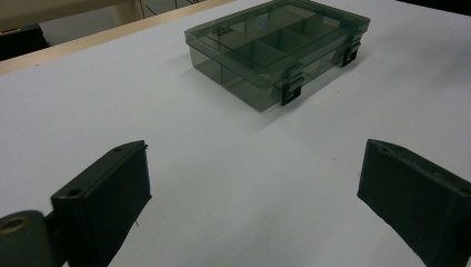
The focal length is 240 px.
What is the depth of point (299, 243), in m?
0.16
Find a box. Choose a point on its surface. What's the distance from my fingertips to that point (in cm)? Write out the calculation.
Where the fingertips would meet: pixel (255, 149), depth ≈ 11.4 cm
Box: pixel (283, 59), depth ≈ 23.6 cm
Ahead = object depth − fingertip depth = 23.6 − 11.4 = 12.2 cm
Right of the fingertips ≈ 3.8 cm
Down from the fingertips ≈ -8.0 cm
Distance = √(ahead² + right² + down²) = √(12.2² + 3.8² + (-8.0)²) = 15.1 cm
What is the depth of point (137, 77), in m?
0.30
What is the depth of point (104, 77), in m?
0.30
